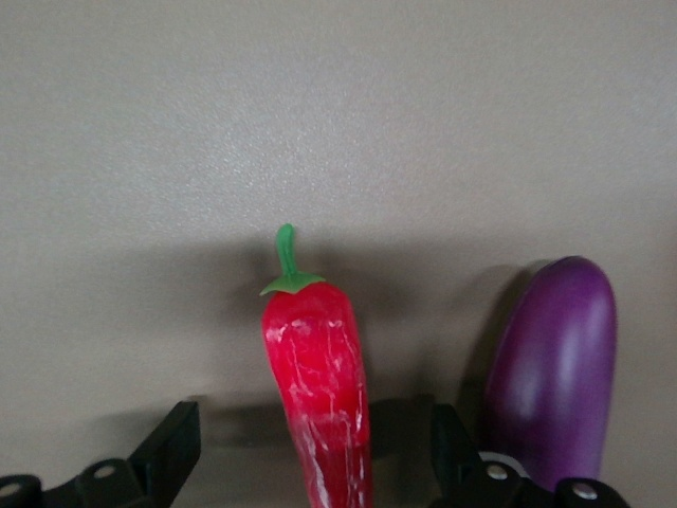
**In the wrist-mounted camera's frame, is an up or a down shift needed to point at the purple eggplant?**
up

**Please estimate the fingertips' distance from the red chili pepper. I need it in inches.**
2.2 in

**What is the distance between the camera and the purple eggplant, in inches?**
5.0 in

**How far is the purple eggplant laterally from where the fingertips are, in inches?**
right 3.0 in

